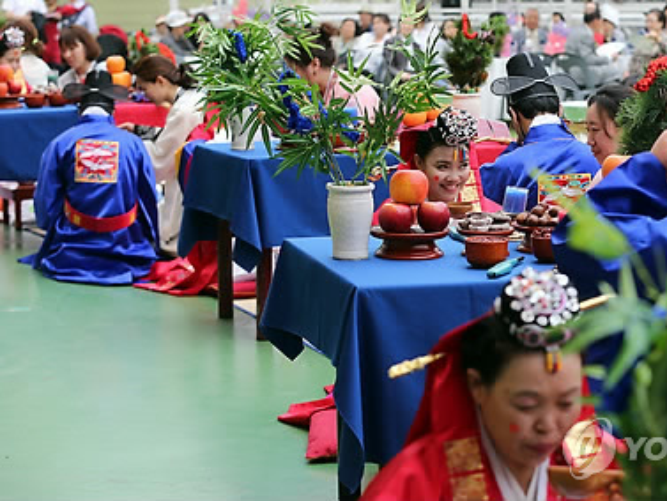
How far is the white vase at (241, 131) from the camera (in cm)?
564.8
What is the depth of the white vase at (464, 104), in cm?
696.1
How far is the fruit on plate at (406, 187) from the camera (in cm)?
360.7
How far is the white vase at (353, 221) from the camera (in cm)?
351.8
